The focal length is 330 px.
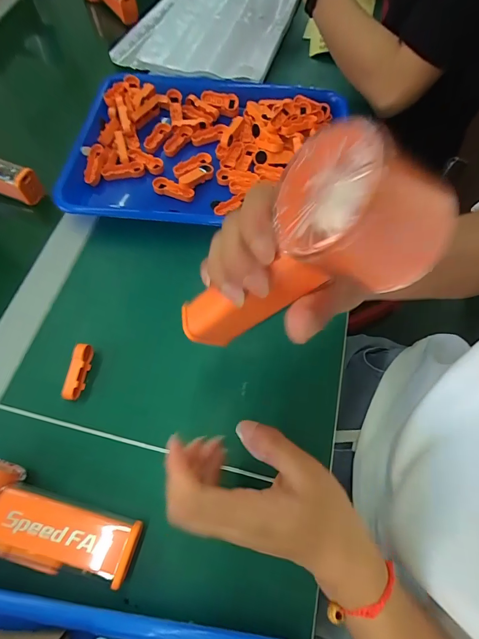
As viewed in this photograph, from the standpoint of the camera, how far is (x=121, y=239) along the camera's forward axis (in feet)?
1.174

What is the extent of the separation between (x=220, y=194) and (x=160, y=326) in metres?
0.186

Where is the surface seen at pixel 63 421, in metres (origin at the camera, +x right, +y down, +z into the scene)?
(-0.154, 0.089, 0.291)

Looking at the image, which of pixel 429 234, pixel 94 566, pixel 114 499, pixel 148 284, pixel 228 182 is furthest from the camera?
pixel 228 182

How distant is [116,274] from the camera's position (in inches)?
13.91

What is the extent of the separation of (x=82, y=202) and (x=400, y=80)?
0.403 m

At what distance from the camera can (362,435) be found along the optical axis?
34.5 cm

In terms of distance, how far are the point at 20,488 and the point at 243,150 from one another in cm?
41.2

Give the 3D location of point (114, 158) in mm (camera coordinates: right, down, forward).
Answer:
(-152, -196, 405)

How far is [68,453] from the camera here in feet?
0.905

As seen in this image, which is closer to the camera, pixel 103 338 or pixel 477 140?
pixel 103 338

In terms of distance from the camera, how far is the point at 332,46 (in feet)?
1.563

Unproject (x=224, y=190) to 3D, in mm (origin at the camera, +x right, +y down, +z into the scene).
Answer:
(-19, -159, 410)

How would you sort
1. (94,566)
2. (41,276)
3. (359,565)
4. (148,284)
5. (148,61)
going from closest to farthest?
(359,565) < (94,566) < (148,284) < (148,61) < (41,276)

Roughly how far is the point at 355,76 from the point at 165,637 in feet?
1.918

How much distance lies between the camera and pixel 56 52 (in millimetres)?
697

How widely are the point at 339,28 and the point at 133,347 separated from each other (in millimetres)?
482

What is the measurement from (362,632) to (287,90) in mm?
556

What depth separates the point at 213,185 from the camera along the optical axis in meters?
0.412

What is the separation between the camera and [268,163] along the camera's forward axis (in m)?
0.411

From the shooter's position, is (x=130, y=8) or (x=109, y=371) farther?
(x=130, y=8)

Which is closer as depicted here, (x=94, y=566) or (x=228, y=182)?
(x=94, y=566)

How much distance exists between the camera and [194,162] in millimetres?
408
